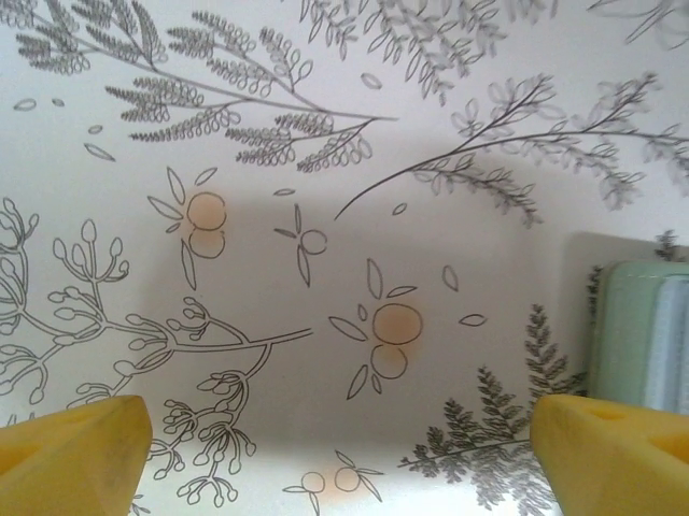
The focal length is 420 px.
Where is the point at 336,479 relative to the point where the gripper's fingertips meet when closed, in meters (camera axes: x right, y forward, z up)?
(-0.005, 0.017, -0.024)

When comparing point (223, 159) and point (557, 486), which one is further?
point (223, 159)

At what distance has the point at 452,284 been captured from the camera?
0.11 meters

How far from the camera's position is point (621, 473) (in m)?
0.07

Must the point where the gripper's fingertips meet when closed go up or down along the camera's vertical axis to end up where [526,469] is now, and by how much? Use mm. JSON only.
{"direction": "down", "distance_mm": 21}

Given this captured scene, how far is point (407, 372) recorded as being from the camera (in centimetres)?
10.9

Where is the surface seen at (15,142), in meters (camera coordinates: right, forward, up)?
(-0.090, 0.112, 0.031)

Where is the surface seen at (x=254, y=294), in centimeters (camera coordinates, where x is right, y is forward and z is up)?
(-2.5, 11.0, -0.9)

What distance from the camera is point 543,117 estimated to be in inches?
4.20

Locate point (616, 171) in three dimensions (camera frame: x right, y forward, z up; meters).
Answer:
(0.069, 0.106, 0.022)

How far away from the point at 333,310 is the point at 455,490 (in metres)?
0.06

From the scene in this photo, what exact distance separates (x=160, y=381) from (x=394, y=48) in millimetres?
107

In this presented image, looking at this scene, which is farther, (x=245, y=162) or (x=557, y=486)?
(x=245, y=162)

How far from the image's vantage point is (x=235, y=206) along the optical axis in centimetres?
11.0

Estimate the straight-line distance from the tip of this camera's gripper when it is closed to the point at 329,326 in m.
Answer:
0.02

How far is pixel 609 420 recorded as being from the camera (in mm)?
77

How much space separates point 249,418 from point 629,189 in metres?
0.12

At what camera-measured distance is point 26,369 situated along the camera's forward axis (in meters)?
0.11

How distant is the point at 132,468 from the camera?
83 mm

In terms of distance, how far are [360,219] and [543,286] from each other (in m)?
0.05

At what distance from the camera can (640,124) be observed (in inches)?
4.16

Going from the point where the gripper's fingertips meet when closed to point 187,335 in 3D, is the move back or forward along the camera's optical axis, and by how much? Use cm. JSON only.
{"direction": "forward", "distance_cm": 1.8}

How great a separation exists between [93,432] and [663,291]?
0.12m

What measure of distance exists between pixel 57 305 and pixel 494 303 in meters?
0.12
